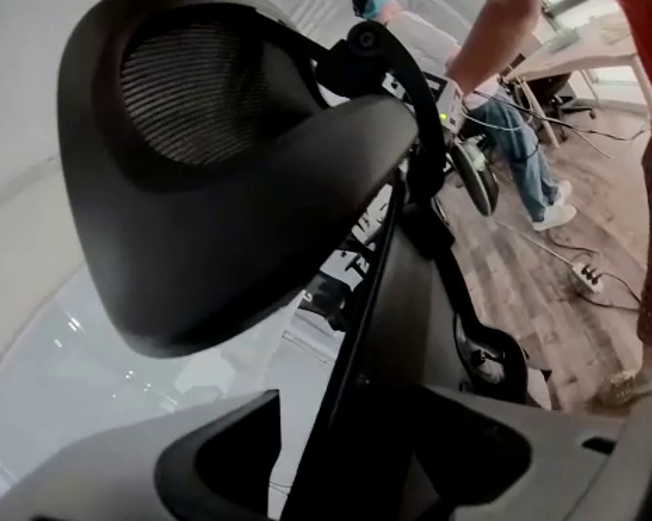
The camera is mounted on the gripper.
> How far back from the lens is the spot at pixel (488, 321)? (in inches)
About 38.6 inches
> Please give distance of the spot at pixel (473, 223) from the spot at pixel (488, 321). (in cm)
About 108.7 centimetres
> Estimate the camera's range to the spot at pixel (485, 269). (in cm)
About 123.8 centimetres
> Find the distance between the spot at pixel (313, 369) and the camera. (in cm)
About 135.7 centimetres
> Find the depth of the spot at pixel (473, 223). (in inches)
About 66.7 inches
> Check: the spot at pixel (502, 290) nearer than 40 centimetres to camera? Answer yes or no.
No
